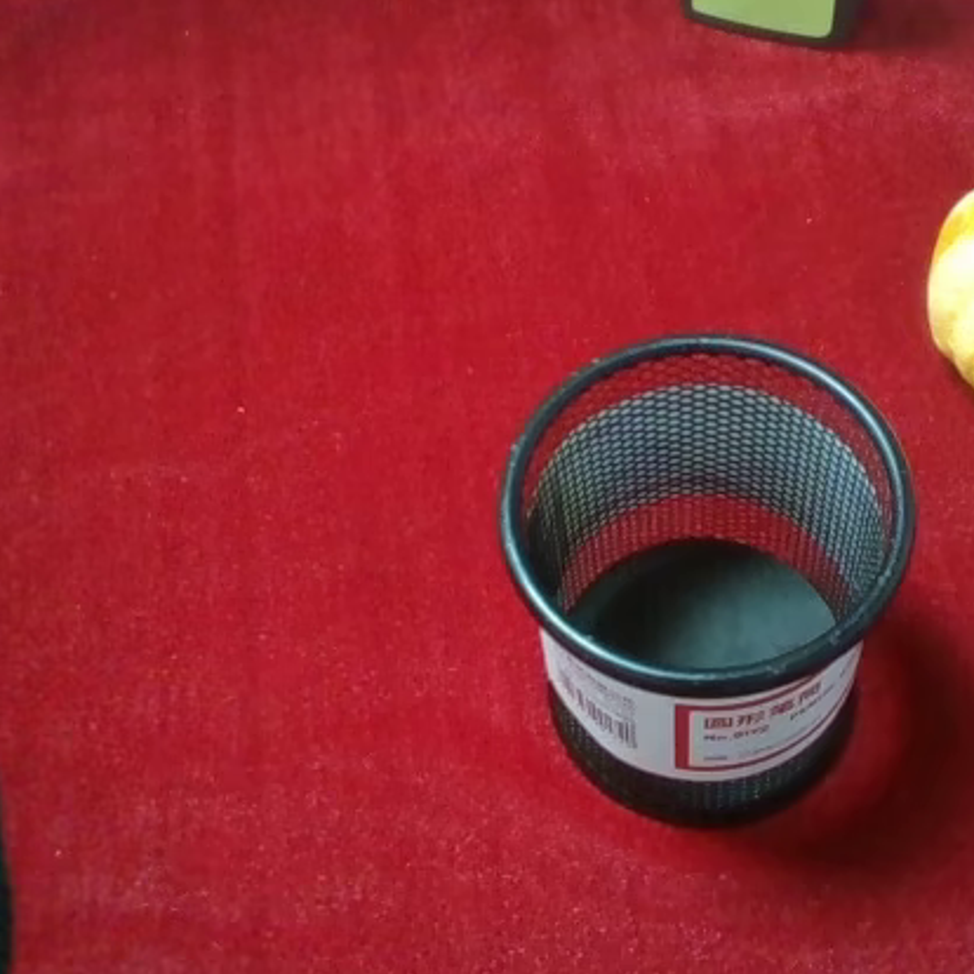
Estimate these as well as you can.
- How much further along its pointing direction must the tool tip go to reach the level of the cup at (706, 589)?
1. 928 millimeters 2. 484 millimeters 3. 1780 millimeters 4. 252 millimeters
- 4
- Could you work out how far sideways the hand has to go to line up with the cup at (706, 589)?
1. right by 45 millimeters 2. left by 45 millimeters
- 1
